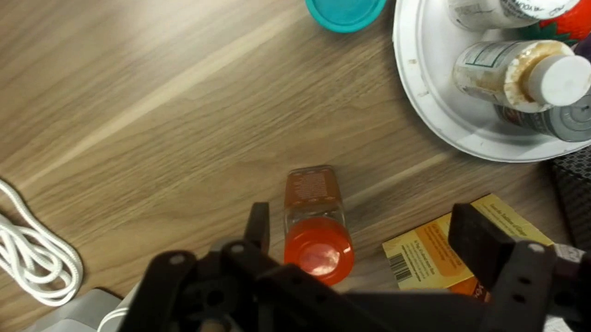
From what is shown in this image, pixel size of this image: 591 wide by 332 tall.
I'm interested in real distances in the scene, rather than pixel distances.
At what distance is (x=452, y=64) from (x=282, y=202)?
182mm

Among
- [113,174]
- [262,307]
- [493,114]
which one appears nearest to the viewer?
[262,307]

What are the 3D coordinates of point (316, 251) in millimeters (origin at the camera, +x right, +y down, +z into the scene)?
(12, 51, 204)

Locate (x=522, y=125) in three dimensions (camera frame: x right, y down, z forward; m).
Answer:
(0.170, -0.032, 0.256)

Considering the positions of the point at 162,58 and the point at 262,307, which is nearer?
the point at 262,307

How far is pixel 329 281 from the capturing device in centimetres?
21.0

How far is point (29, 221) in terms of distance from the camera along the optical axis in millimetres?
318

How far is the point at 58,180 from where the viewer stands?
1.015ft

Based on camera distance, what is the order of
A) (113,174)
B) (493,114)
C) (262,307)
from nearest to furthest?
(262,307) < (493,114) < (113,174)

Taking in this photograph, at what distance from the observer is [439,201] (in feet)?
1.02

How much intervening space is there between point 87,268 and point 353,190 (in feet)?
0.92

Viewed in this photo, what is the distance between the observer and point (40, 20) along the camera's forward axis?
0.857 ft

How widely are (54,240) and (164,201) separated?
115 millimetres

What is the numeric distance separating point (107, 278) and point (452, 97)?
0.37m

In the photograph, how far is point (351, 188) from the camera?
307 millimetres

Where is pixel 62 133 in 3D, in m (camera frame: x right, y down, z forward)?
(-0.203, -0.030, 0.293)

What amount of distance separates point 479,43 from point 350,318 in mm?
247

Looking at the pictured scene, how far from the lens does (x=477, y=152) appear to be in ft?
0.89

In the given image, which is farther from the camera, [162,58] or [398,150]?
[398,150]

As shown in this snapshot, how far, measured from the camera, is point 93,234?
32.9cm

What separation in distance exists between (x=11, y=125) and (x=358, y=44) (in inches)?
11.82

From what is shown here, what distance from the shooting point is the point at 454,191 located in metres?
0.31

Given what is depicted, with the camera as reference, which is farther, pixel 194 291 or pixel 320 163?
pixel 320 163
